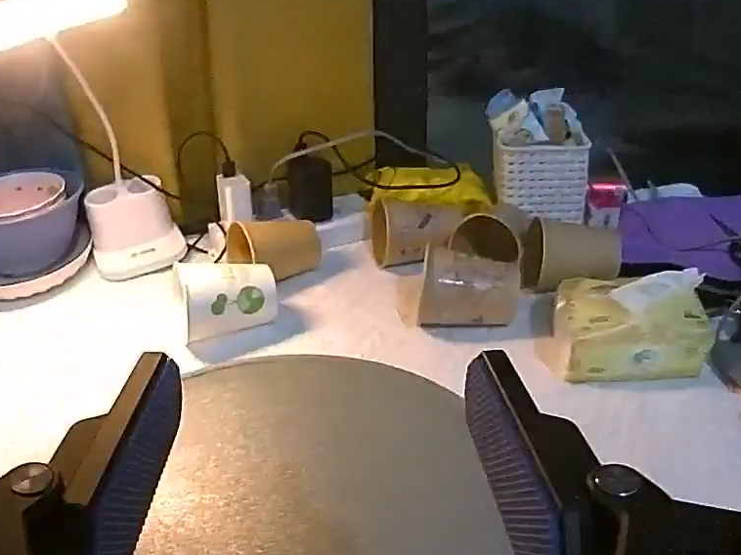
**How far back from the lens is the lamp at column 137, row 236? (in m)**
0.651 m

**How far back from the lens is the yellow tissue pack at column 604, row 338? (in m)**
0.403 m

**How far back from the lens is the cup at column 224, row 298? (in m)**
0.492 m

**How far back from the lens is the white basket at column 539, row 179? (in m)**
0.602 m

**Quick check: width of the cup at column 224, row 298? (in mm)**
82 mm

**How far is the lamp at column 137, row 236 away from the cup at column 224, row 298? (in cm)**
20.7 cm

